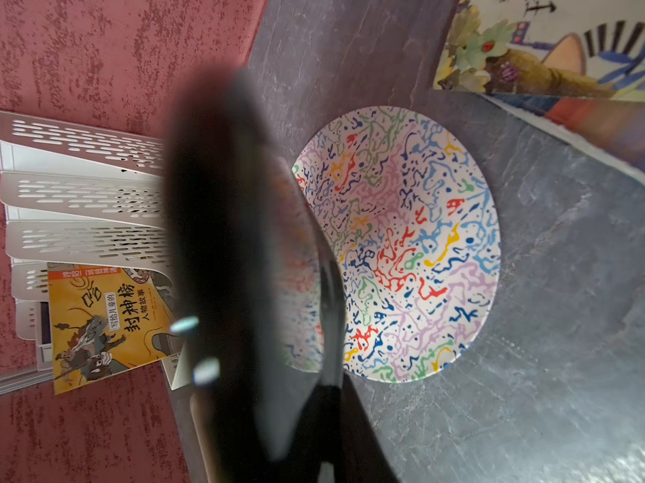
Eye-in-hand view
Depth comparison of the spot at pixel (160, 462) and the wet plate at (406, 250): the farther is the spot at pixel (160, 462).
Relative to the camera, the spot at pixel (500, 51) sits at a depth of 180 mm.
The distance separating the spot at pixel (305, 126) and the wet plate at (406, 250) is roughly 194 mm.
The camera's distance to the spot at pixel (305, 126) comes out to 338 mm.
